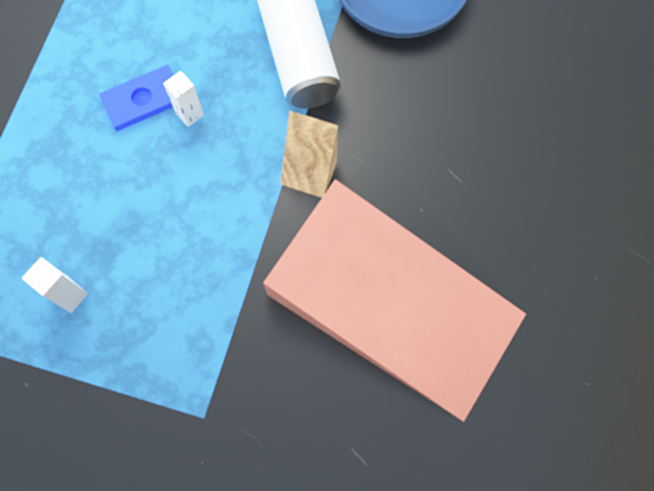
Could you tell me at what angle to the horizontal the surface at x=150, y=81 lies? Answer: 0°
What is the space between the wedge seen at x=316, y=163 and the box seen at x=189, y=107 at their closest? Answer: 9.3 centimetres
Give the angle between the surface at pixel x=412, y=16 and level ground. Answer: 0°
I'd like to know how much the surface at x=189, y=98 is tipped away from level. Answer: 90°
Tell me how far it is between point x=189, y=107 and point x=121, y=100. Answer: 7.5 centimetres
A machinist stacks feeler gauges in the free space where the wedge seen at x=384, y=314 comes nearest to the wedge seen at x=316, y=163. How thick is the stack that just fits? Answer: 0.8 centimetres
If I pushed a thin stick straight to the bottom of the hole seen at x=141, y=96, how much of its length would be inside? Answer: 0.7 centimetres
